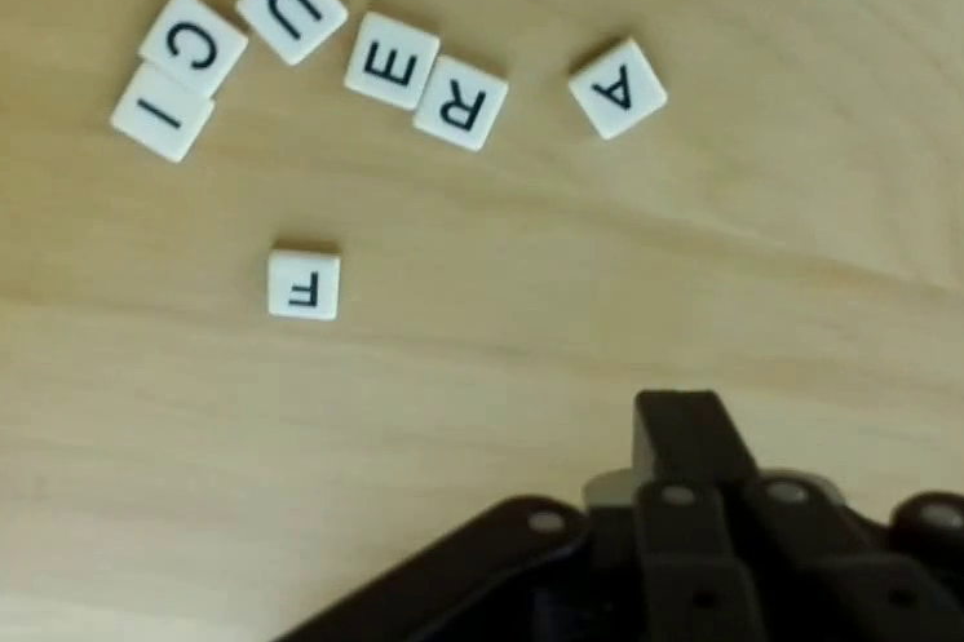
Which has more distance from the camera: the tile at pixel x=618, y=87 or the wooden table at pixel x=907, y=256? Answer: the wooden table
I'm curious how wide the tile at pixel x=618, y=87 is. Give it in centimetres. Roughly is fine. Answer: 2 centimetres
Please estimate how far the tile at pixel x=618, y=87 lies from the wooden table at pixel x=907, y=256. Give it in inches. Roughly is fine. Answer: 4 inches
